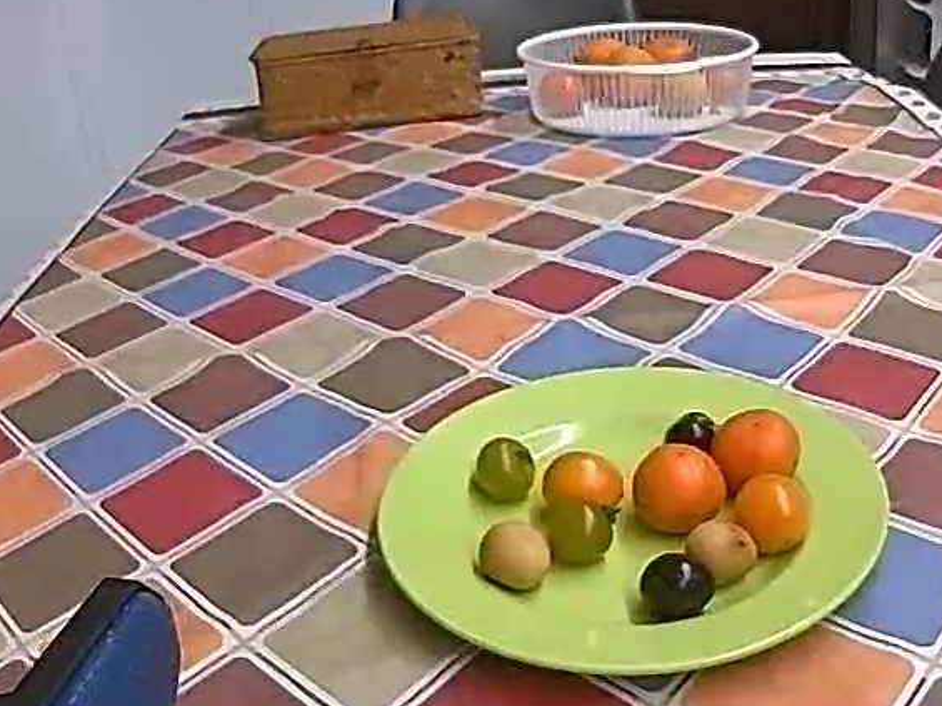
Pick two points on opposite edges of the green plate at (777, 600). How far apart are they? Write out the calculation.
Real span ≈ 21.4 cm
Edge pixels: (377, 521), (886, 521)
Apparent span = 886 - 377 = 509 px
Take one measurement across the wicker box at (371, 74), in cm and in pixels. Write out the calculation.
Real span ≈ 24.4 cm
Edge pixels: (260, 86), (478, 63)
Apparent span = sqrt((478 - 260)^2 + (86 - 63)^2) = 219 px
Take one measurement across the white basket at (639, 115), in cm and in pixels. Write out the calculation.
Real span ≈ 22.8 cm
Edge pixels: (529, 79), (751, 79)
Apparent span = 751 - 529 = 222 px
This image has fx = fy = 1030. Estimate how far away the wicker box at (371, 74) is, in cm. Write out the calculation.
Depth = focal length * real span / apparent span = 1030 * 24.4 / 219 = 114.8 cm
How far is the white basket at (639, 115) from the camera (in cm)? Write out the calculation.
Depth = focal length * real span / apparent span = 1030 * 22.8 / 222 = 105.8 cm
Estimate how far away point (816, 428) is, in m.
0.48
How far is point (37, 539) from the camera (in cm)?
44.0
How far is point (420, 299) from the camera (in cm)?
67.8
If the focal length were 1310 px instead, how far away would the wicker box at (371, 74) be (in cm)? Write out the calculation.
Depth = focal length * real span / apparent span = 1310 * 24.4 / 219 = 146.0 cm
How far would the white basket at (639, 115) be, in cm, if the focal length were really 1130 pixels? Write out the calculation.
Depth = focal length * real span / apparent span = 1130 * 22.8 / 222 = 116.1 cm
